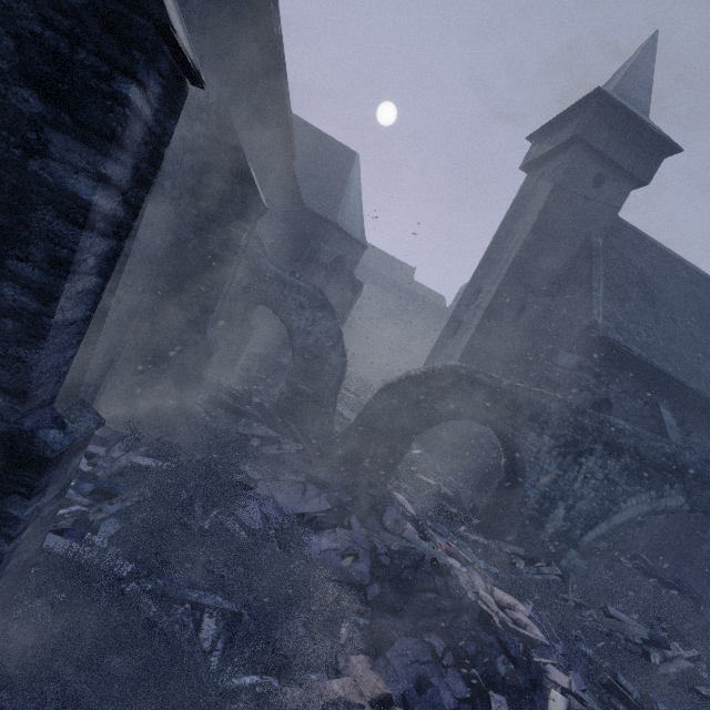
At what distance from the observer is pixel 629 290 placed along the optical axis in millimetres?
14188

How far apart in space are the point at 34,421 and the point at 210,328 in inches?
177

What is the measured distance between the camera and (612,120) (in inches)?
540

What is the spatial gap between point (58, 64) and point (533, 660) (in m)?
8.33

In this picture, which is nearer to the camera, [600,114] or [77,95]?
[77,95]

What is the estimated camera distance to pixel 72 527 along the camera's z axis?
13.9 ft

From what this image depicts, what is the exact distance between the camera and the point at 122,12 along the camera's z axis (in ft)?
6.72

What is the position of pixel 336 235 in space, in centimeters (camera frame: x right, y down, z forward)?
(-100, -649, 1933)

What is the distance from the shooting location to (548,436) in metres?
8.79

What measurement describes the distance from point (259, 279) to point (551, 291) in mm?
12032

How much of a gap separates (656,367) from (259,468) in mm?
13606

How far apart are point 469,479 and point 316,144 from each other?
1935cm

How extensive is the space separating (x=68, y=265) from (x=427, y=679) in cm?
571

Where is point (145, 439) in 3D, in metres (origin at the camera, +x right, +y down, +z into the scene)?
(-3.74, 1.52, 6.35)

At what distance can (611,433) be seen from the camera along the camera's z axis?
8852mm

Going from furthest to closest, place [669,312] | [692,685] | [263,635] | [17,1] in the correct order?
1. [669,312]
2. [692,685]
3. [263,635]
4. [17,1]

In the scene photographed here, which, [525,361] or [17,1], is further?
[525,361]

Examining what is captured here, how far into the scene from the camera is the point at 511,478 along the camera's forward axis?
909 cm

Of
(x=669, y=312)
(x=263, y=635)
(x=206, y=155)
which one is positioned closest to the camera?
(x=263, y=635)

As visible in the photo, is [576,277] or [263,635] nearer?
[263,635]

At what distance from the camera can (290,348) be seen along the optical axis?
61.9ft

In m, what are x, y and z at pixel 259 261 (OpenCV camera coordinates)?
(-2.49, -2.43, 9.21)

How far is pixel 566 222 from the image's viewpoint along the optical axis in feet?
47.1
